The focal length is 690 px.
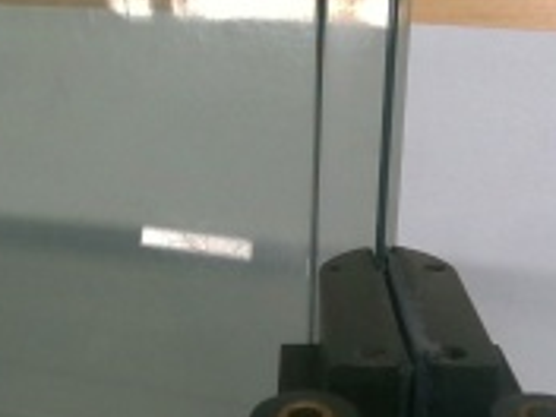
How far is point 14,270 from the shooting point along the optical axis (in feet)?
0.734

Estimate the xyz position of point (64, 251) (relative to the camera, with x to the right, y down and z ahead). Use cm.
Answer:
(-6.7, 1.4, 22.2)

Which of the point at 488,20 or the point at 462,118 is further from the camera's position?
the point at 488,20

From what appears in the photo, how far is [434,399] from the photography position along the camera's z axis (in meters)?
0.076

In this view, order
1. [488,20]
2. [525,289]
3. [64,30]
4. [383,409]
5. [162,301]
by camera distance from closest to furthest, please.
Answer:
[383,409], [525,289], [162,301], [488,20], [64,30]

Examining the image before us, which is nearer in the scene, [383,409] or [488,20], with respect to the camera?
[383,409]

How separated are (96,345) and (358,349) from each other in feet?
0.461

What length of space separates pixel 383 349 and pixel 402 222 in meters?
0.115

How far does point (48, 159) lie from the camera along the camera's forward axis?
9.56 inches

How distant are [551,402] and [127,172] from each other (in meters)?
0.182

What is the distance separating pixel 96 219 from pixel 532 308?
0.137m

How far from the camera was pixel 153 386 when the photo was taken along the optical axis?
0.193 meters

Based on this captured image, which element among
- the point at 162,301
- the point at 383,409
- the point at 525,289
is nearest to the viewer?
the point at 383,409

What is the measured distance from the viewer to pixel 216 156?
0.231 m

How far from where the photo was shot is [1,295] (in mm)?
220

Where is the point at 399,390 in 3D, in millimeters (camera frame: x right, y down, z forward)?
(14, 21, 77)

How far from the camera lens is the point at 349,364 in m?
0.077

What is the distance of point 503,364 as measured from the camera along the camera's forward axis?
3.09 inches

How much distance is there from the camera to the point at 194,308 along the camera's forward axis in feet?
0.665

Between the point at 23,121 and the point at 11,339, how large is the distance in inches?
3.26

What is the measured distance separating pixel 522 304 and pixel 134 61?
0.163 metres

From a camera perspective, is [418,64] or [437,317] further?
[418,64]

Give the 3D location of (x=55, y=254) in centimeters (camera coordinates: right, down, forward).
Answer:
(-7.1, 1.5, 22.3)
